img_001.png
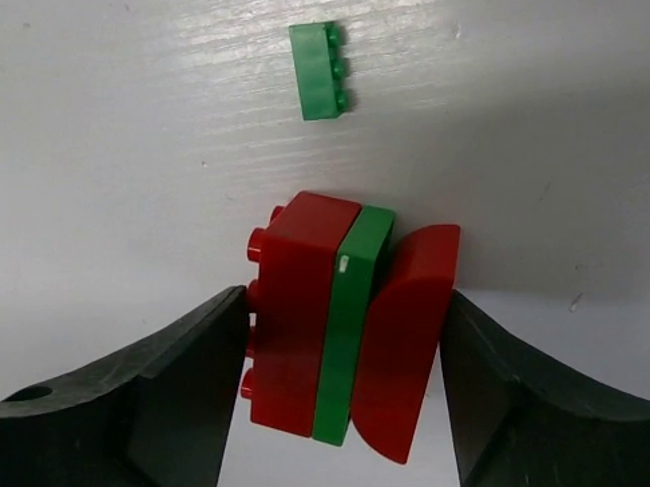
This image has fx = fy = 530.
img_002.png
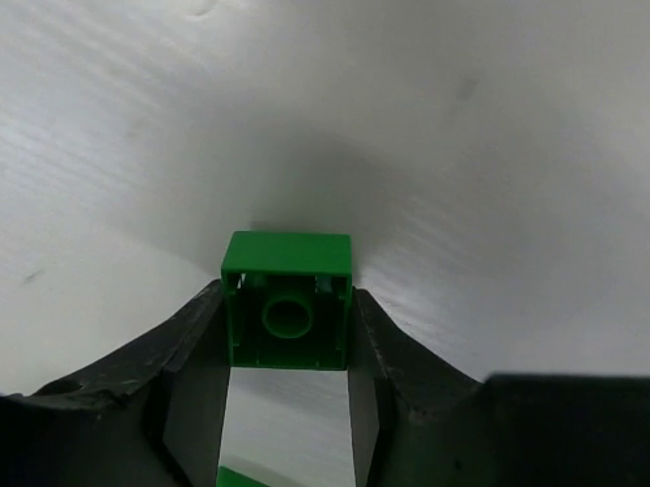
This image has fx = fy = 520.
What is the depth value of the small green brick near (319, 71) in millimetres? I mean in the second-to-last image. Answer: about 134 mm
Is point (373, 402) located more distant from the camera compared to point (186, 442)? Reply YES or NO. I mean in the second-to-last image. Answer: YES
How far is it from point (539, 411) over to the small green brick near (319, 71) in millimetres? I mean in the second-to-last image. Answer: about 99 mm
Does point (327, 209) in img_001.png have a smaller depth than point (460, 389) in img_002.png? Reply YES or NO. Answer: NO
